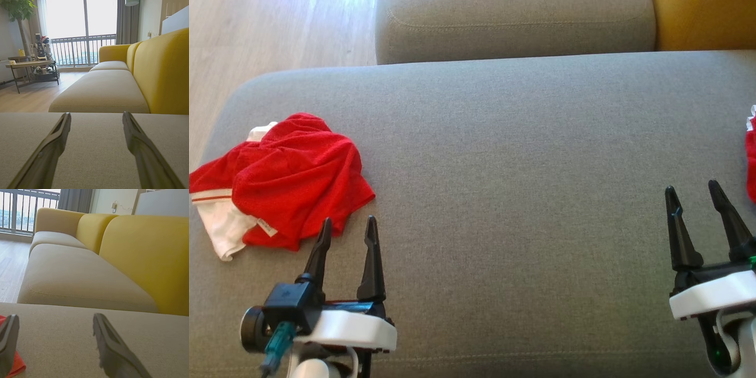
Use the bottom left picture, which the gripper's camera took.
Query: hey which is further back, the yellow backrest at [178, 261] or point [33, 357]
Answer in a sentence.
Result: Of the two, the yellow backrest at [178, 261] and point [33, 357], the farther is the yellow backrest at [178, 261].
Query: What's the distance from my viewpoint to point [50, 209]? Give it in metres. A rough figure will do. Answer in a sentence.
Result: By my estimate, point [50, 209] is 2.85 m from the camera.
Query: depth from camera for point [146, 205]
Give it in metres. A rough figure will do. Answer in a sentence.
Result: The distance between the lens and point [146, 205] is 1.85 m.
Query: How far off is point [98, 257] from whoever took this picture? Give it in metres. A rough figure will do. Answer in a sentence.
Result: In this image, the depth of point [98, 257] is roughly 1.48 m.
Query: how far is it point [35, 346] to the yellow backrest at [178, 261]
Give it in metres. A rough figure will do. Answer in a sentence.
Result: Point [35, 346] and the yellow backrest at [178, 261] are 0.72 m apart.
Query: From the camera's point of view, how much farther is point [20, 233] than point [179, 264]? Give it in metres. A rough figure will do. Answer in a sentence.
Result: The depth offset of point [20, 233] relative to point [179, 264] is 2.97 m.
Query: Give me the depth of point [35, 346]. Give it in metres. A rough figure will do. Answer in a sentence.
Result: Point [35, 346] sits 0.32 m from the camera.
